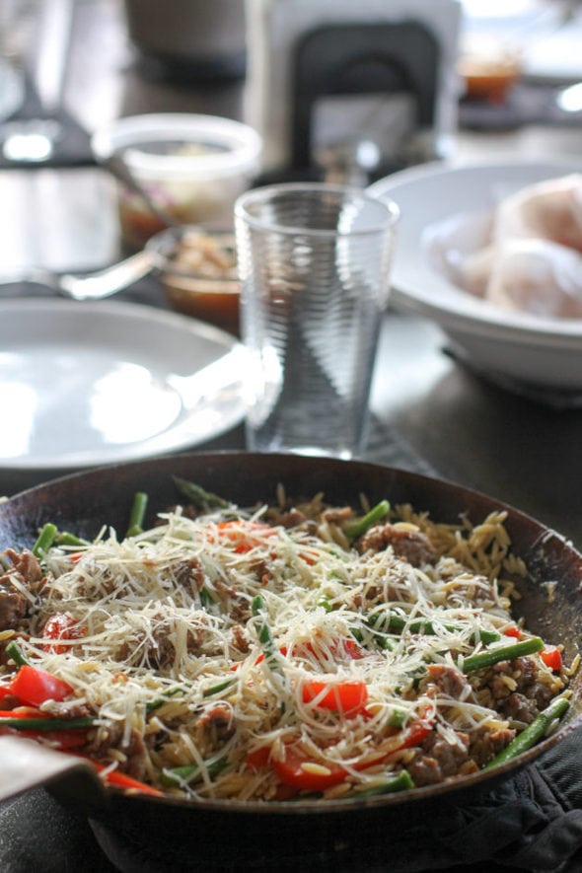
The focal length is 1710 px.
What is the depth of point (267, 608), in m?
0.669
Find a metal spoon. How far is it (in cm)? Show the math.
Position in the image: (135, 186)
Opposite edges: (106, 156), (174, 226)
Span in the image = sqrt((174 - 106)**2 + (226 - 156)**2) = 98 px
Physical span ~ 6.2 cm
Distance = focal length * physical span / span in the image = 1710 * 6.2 / 98 = 108.2 cm
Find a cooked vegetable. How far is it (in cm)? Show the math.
Position in the image: (533, 732)
Opposite edges: (487, 767), (567, 699)
Span in the image = sqrt((567 - 487)**2 + (767 - 699)**2) = 105 px
Physical span ~ 3.9 cm
Distance = focal length * physical span / span in the image = 1710 * 3.9 / 105 = 63.5 cm
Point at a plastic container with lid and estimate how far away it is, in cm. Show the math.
Position in the image: (181, 168)
Opposite edges: (98, 160), (259, 160)
Span in the image = 259 - 98 = 161 px
Physical span ~ 10.7 cm
Distance = focal length * physical span / span in the image = 1710 * 10.7 / 161 = 113.6 cm
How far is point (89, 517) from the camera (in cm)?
72.7
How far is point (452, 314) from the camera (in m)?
0.885
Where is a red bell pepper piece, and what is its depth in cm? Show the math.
Position in the image: (333, 769)
Opposite edges: (280, 779), (430, 730)
Span in the image = sqrt((430 - 280)**2 + (779 - 730)**2) = 158 px
Physical span ~ 5.6 cm
Distance = focal length * physical span / span in the image = 1710 * 5.6 / 158 = 60.6 cm
